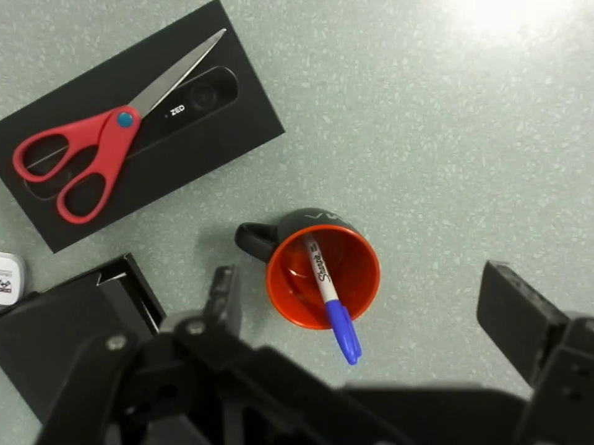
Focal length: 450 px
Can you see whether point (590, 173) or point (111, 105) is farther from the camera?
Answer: point (590, 173)
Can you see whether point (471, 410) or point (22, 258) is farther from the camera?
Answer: point (22, 258)
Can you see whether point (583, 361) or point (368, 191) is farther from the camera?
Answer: point (368, 191)
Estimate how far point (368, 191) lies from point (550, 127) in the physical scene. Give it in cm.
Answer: 17.3 cm
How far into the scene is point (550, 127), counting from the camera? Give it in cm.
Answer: 42.7 cm
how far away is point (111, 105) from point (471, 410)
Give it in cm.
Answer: 29.8 cm
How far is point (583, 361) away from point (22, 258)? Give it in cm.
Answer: 45.2 cm
